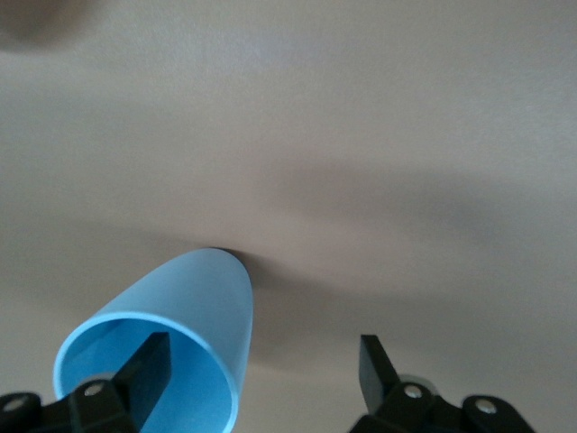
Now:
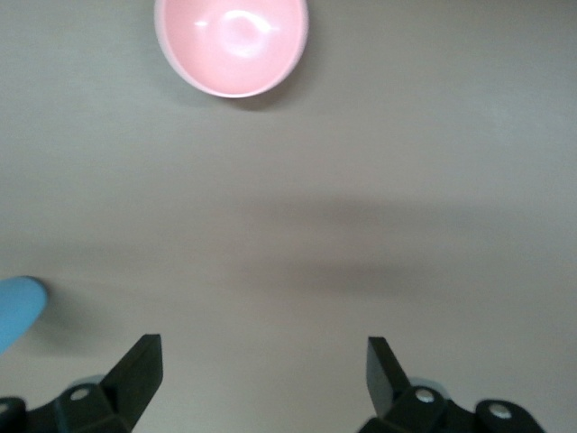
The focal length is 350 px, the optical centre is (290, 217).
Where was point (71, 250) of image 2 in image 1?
out of view
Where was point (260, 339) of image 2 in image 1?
hidden
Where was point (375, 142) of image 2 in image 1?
[211, 133]
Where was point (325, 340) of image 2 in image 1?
out of view
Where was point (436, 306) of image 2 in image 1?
[314, 420]
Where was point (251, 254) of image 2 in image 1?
[10, 294]
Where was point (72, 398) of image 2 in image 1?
on the gripper
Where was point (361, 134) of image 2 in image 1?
[185, 116]
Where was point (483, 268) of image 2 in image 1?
hidden
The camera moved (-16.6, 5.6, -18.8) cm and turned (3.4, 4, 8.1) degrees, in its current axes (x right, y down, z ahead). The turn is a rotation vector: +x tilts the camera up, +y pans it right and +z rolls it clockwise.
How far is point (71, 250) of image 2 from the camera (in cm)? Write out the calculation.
Same point in image 1: out of view, so can't triangulate
Depth ≈ 41.5 cm
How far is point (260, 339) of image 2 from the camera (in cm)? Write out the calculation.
Same point in image 1: hidden, so can't triangulate
Depth ≈ 45.1 cm
